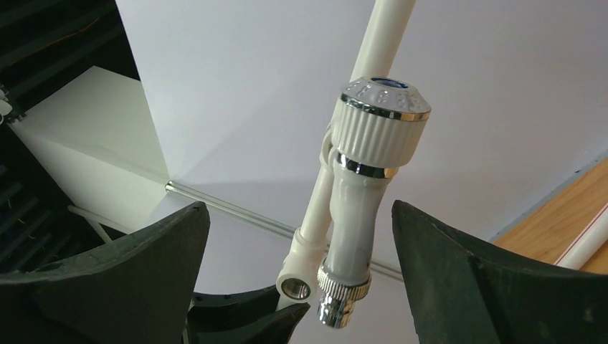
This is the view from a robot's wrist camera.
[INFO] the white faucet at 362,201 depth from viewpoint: 13.8cm
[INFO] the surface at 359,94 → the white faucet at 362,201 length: 4.6cm
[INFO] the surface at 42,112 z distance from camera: 157.8cm
